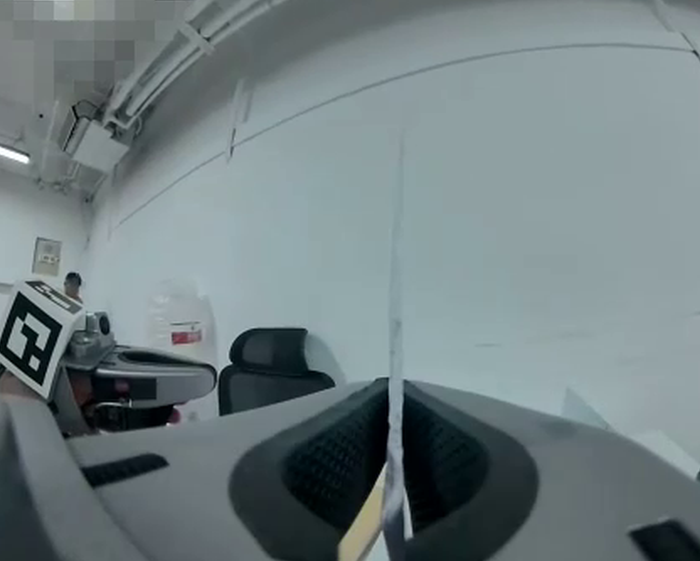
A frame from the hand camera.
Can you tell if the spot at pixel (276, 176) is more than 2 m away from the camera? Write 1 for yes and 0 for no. 0
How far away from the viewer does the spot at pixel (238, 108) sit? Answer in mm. 1445 mm
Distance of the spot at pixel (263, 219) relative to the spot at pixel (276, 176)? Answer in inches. 8.8 in
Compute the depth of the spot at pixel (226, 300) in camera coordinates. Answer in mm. 1283 mm
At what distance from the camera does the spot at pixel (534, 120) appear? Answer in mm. 640 mm
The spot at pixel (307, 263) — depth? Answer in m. 1.041 m
